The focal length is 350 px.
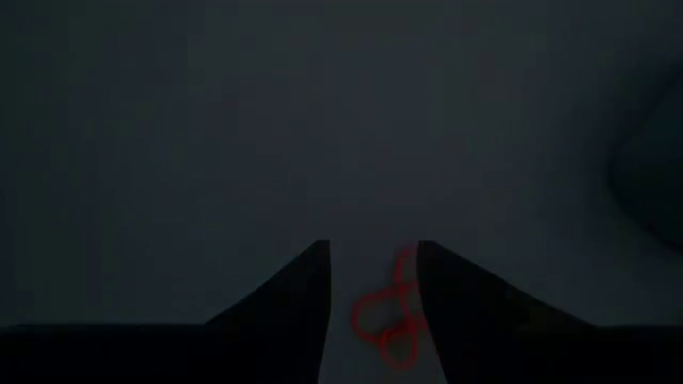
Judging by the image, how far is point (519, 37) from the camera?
0.757 ft

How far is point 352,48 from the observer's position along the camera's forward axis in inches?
8.46

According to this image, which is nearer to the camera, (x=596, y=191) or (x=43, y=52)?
(x=43, y=52)

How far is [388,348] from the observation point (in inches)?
7.61

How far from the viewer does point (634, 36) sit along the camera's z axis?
24.2cm

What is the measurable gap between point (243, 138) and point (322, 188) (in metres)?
0.054

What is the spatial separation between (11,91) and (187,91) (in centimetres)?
9.2

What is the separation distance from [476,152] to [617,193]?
0.096 meters

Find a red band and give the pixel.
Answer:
(386, 315)

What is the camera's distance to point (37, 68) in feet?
0.626

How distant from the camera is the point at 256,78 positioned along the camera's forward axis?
205 mm

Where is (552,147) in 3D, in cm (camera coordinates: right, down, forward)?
(13.4, -3.1, 22.2)

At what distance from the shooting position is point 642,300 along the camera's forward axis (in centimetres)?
21.5

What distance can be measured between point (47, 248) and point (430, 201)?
0.210 metres

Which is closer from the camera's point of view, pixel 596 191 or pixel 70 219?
pixel 70 219

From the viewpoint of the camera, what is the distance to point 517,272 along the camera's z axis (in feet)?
0.683

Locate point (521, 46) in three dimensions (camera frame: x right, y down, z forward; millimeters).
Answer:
(118, -99, 230)
